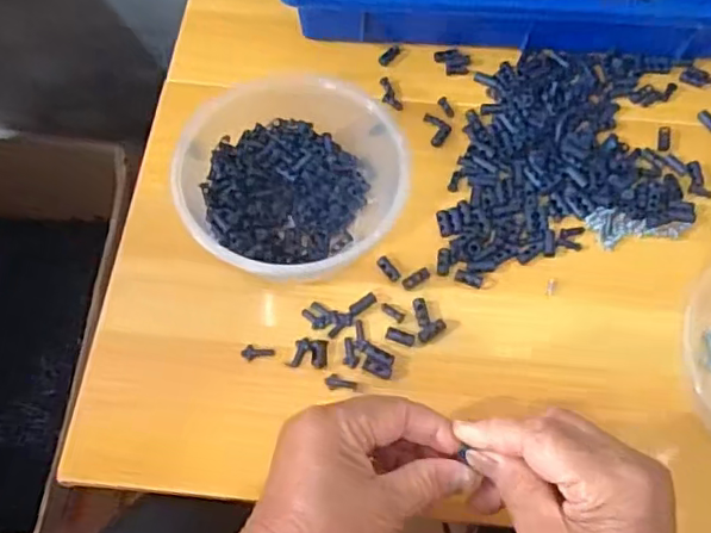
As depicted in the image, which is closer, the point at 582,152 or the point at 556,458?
the point at 556,458

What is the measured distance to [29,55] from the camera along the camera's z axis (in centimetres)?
113.8

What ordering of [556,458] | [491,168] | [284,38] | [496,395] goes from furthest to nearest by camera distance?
[284,38] > [491,168] > [496,395] > [556,458]

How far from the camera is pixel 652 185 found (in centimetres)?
47.7

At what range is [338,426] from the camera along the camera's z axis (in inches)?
12.43

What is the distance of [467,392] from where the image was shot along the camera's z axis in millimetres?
420

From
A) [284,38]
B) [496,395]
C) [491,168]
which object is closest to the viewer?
[496,395]

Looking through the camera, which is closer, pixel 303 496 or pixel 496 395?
pixel 303 496

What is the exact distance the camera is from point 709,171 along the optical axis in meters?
0.494

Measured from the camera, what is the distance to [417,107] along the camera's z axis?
20.05 inches

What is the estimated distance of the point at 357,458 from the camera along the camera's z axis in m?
0.315

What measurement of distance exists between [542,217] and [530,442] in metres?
0.202

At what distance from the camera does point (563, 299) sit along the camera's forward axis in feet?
1.461

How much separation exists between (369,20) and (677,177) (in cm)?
25.1

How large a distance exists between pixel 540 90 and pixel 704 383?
238 millimetres

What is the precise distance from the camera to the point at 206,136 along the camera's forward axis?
1.486ft

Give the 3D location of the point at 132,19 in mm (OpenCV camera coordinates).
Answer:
(-277, -307, 856)

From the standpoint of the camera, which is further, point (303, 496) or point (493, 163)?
point (493, 163)

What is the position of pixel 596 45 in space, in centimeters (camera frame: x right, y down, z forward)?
(18.8, -17.1, 53.6)

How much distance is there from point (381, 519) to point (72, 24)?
109.4cm

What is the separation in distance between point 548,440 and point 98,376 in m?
0.276

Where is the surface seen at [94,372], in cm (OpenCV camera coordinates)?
(-16.3, 6.6, 42.5)

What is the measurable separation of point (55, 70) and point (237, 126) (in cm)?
86.8
